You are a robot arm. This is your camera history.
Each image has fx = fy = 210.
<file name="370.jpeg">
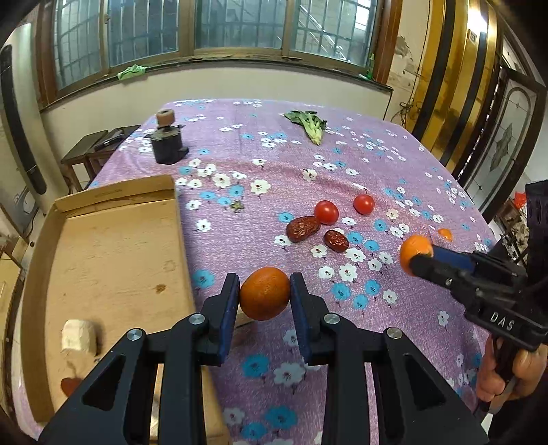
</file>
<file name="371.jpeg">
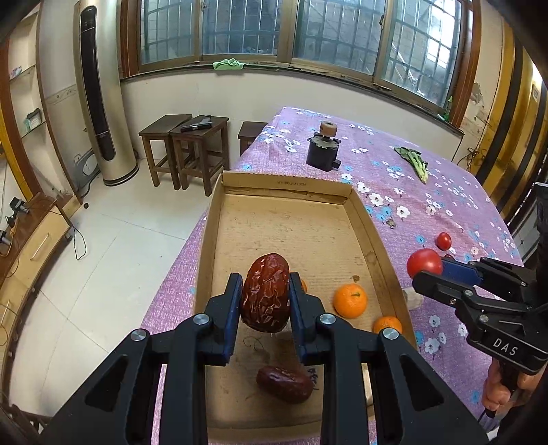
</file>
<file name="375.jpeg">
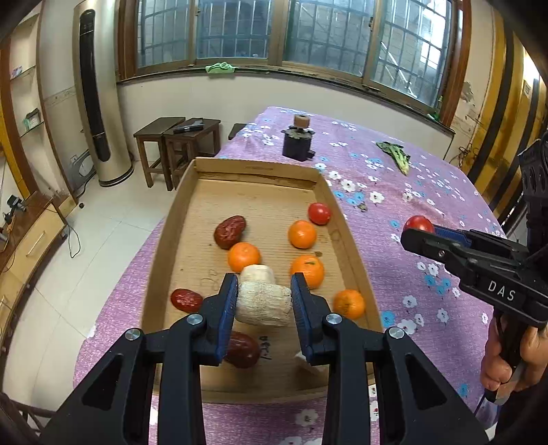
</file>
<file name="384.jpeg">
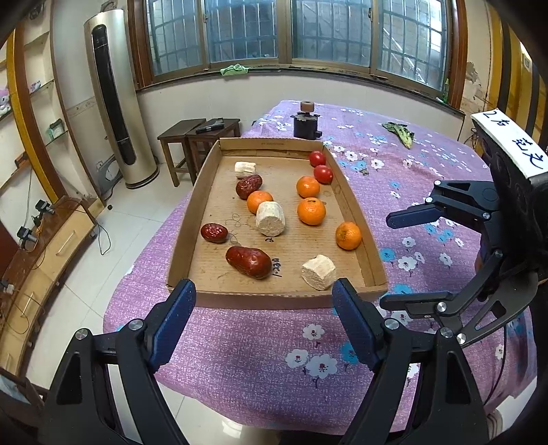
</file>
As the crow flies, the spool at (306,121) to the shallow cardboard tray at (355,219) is 295 mm.
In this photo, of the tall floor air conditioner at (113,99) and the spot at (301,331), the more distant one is the tall floor air conditioner at (113,99).
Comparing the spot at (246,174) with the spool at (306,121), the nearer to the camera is the spot at (246,174).
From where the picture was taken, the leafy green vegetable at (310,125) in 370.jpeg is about 452 mm away.
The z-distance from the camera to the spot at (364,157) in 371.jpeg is 469 mm.
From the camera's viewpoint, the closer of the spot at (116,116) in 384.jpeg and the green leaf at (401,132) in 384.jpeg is the green leaf at (401,132) in 384.jpeg.
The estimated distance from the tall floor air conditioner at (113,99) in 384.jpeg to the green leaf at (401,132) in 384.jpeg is 1838 mm.
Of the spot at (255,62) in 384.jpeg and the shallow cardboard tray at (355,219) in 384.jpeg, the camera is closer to the shallow cardboard tray at (355,219) in 384.jpeg.
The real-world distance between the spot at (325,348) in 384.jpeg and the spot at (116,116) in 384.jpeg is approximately 1895 mm.
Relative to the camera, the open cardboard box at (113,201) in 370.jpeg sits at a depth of 242 mm.
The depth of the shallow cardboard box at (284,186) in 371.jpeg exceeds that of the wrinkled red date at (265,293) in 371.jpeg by 199 mm.
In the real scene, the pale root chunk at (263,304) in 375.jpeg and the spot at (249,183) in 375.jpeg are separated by 251 mm, point to point.
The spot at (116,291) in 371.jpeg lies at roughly 912 mm from the camera.
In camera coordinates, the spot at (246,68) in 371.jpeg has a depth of 1078 mm.
